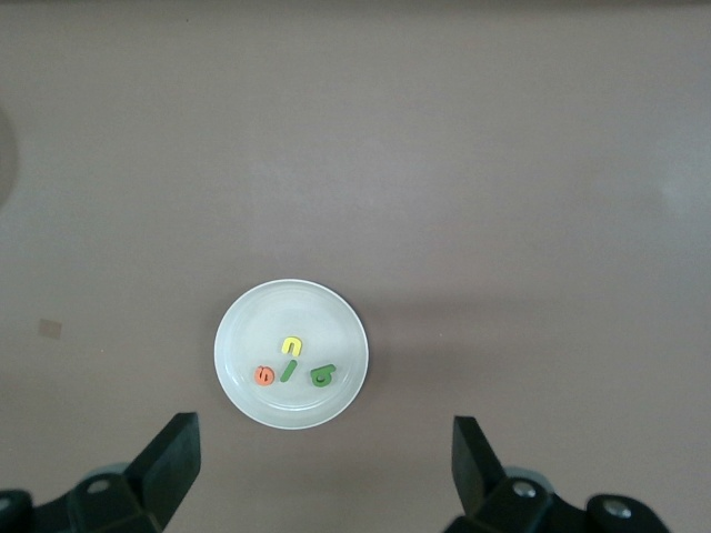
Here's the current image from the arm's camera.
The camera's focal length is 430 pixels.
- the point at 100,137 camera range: 0.56 m
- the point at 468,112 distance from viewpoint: 0.55 m
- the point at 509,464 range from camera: 0.59 m
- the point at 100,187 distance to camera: 0.56 m
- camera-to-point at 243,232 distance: 0.57 m
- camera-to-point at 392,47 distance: 0.55 m
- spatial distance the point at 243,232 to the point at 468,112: 0.33 m
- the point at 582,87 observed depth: 0.55 m
